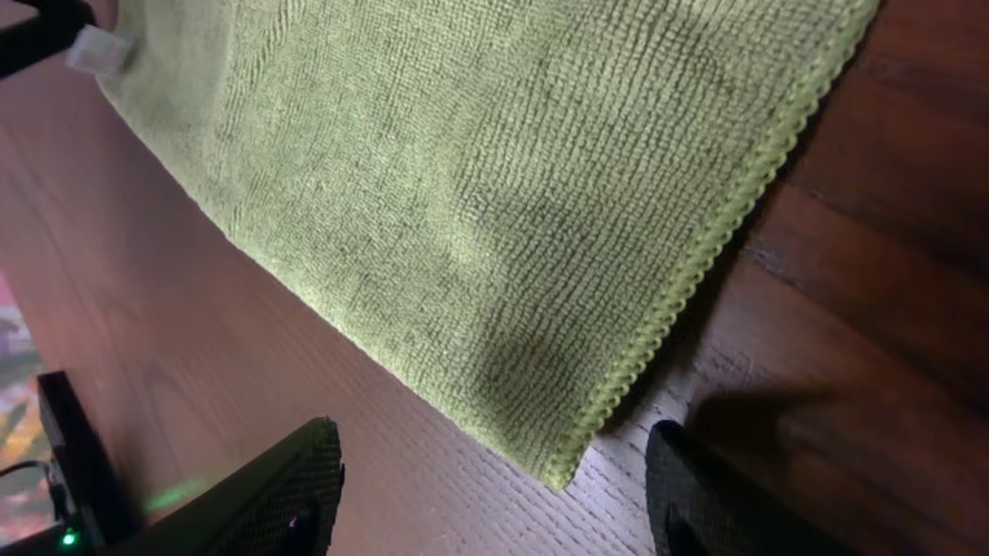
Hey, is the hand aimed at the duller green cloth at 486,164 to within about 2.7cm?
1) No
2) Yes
1
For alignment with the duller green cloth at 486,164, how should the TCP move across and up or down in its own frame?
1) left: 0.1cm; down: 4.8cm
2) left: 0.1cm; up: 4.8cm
2
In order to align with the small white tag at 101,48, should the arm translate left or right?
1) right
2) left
2
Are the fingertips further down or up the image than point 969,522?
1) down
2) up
2
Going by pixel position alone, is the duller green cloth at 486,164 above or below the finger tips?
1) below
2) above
2
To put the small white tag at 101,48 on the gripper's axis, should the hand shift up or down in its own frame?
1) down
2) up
2
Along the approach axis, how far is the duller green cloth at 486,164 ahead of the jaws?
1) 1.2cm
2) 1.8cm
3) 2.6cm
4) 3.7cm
4
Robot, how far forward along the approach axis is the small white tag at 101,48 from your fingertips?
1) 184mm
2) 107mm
1
